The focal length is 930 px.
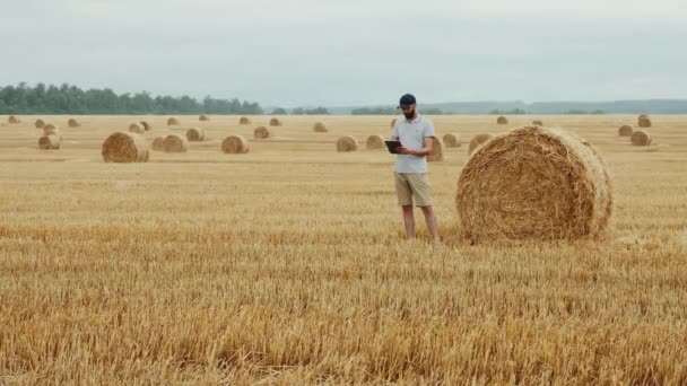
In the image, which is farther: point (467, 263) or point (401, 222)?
point (401, 222)

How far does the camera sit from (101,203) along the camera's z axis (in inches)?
624

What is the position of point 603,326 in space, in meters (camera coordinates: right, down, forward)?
(1.82, 0.94, 6.49)

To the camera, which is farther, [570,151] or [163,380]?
[570,151]

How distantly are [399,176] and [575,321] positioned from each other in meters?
4.69

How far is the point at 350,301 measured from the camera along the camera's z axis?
289 inches

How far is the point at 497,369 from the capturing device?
17.9 ft

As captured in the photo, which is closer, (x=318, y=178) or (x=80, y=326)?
(x=80, y=326)

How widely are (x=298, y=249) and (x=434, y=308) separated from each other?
10.6 feet

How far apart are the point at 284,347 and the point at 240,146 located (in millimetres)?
29255

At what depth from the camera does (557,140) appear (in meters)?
11.6

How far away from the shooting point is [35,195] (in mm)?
17312

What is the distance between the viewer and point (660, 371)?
17.8ft

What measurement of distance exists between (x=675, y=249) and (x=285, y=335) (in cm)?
604

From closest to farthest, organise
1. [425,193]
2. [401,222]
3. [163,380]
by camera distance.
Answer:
[163,380], [425,193], [401,222]

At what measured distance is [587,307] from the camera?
289 inches

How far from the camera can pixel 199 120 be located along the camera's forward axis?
73688 millimetres

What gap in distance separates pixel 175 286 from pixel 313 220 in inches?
215

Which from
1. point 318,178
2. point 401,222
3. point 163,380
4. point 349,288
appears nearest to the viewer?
point 163,380

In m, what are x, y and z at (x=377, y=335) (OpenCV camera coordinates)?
(0.22, 0.92, 6.00)

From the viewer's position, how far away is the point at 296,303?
725 centimetres

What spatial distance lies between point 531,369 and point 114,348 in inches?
100

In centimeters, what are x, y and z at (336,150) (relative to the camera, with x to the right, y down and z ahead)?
(-31, -178, 3891)
